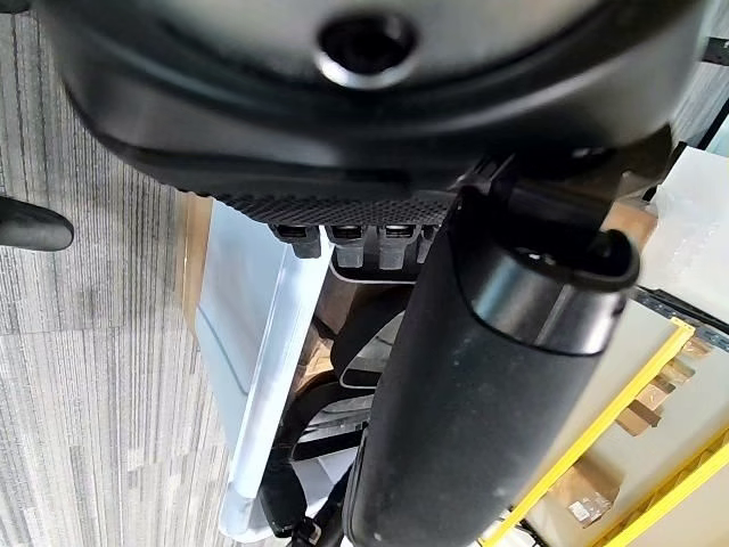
How far does pixel (35, 422) lie from the point of view of this shot? In cm, please. Round it. Just the number.
=> 64
the depth at pixel (410, 195)? In cm, please. Round it. Just the number.
=> 6
Estimate how far from the lens pixel (410, 434) is. In cm, please. Round it. Just the number.
=> 7
